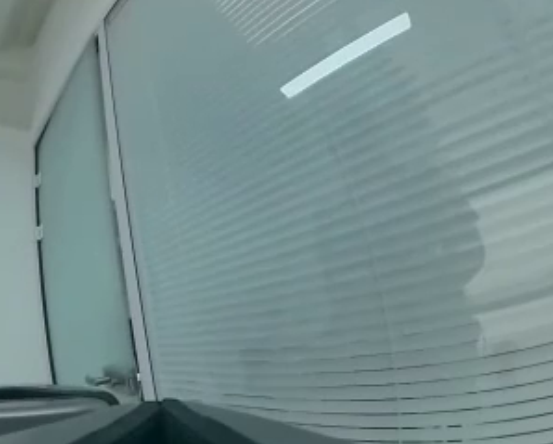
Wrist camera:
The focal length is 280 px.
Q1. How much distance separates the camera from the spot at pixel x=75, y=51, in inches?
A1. 40.5 inches

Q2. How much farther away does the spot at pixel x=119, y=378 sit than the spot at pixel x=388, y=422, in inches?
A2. 9.1 inches

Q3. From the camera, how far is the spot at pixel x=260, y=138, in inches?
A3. 21.7 inches

